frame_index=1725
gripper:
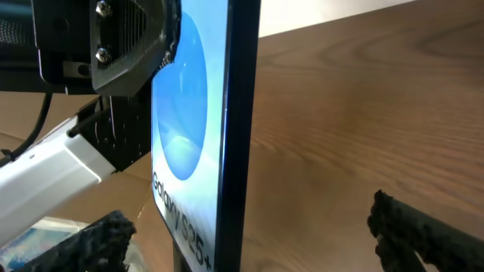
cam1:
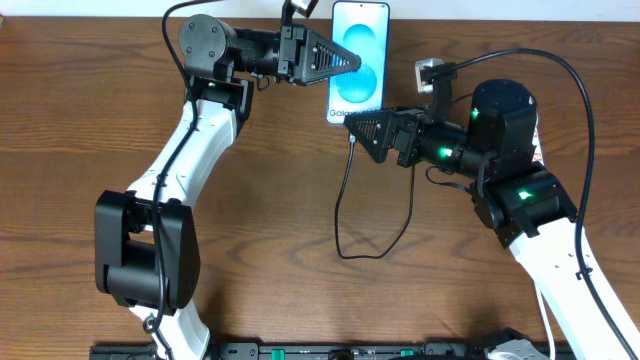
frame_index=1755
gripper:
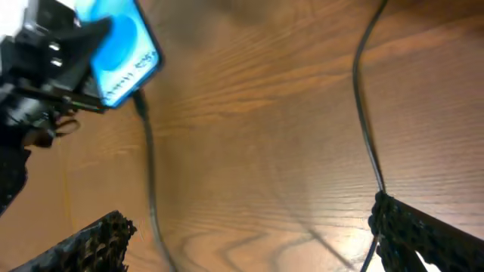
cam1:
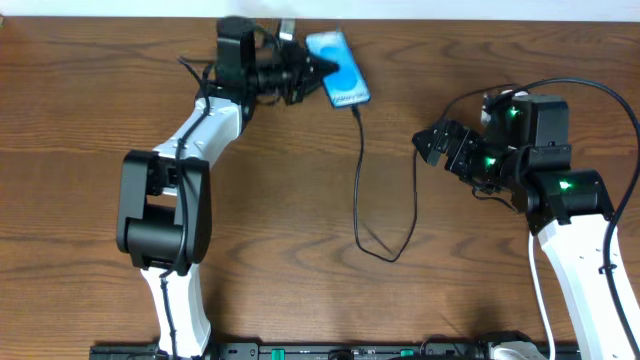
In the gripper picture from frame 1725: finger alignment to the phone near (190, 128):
left: 15 mm / up: 41 mm
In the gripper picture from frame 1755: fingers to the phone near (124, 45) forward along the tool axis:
161 mm
